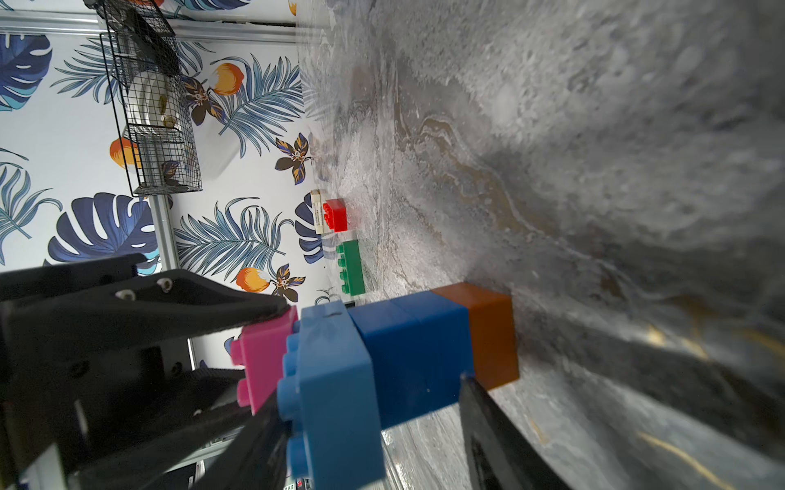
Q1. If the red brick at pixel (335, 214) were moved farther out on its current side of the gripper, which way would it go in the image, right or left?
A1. left

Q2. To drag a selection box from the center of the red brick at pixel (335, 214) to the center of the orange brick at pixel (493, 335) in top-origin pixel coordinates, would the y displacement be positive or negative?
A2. positive

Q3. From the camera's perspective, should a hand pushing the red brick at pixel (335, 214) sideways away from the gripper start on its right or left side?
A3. right

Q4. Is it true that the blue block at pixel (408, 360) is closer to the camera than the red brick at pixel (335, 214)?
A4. yes

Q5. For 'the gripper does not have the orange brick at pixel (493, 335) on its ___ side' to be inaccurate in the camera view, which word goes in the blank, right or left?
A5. right

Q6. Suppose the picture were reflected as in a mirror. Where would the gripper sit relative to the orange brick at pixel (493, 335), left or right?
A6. right

